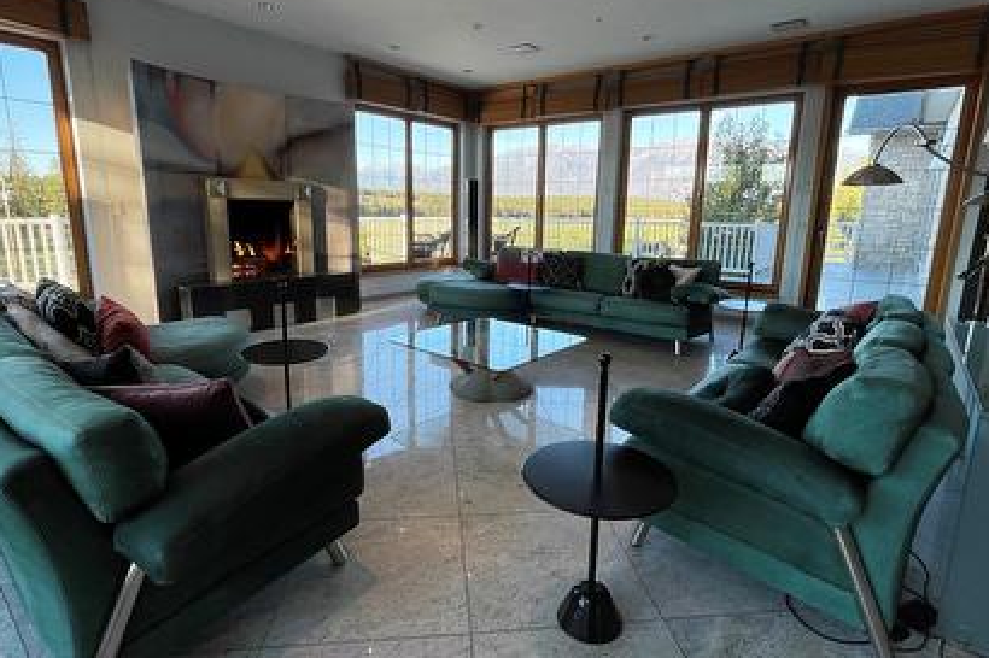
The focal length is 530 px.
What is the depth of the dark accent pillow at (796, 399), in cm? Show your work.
Edges: (850, 360), (787, 435)
Real span ≈ 31.3 cm
Apparent span = sqrt((850 - 787)^2 + (435 - 360)^2) = 98 px
Distance from the camera = focal length * real span / apparent span = 530 * 31.3 / 98 = 169.3 cm
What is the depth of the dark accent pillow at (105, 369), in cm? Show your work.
Edges: (74, 379), (148, 361)
Real span ≈ 22.9 cm
Apparent span = sqrt((148 - 74)^2 + (379 - 361)^2) = 76 px
Distance from the camera = focal length * real span / apparent span = 530 * 22.9 / 76 = 159.7 cm
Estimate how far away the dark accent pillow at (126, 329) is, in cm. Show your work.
Edges: (107, 296), (107, 352)
Real span ≈ 27.0 cm
Apparent span = 352 - 296 = 56 px
Distance from the camera = focal length * real span / apparent span = 530 * 27.0 / 56 = 255.5 cm
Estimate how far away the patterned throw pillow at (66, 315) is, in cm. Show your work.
Edges: (34, 291), (99, 338)
Real span ≈ 36.3 cm
Apparent span = sqrt((99 - 34)^2 + (338 - 291)^2) = 80 px
Distance from the camera = focal length * real span / apparent span = 530 * 36.3 / 80 = 240.5 cm
